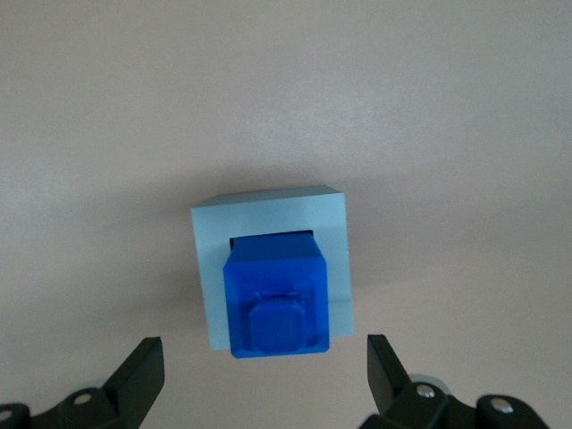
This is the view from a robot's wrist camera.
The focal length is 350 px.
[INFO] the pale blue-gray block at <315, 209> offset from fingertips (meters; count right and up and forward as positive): (0.025, 0.049, 0.064)
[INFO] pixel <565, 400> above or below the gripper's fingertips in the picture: below
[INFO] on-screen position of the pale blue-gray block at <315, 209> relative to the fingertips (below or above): above
